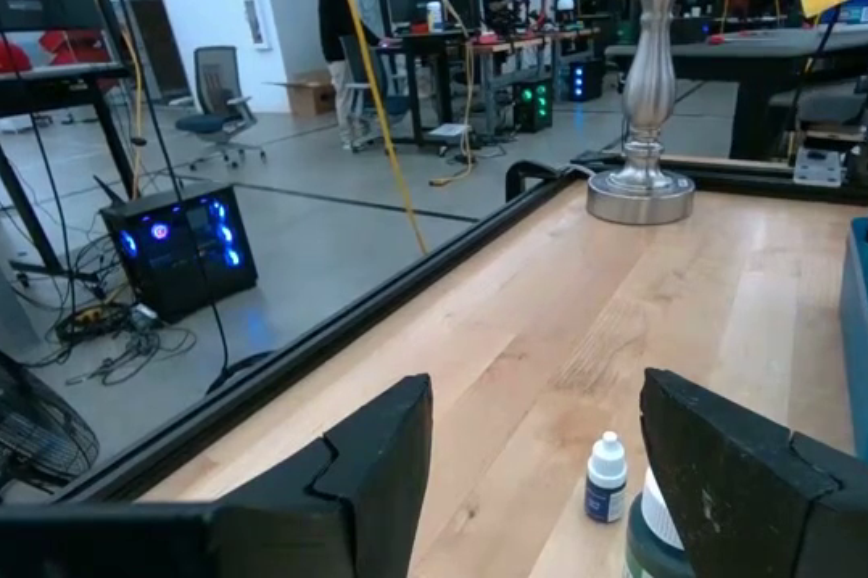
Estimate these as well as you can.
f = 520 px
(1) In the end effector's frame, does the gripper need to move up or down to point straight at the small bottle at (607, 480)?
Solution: down
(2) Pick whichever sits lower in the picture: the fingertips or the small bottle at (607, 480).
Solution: the small bottle at (607, 480)
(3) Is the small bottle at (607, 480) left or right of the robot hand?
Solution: right
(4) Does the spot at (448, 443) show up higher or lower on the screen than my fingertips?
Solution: lower
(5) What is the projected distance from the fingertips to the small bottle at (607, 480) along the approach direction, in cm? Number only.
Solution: 9.6
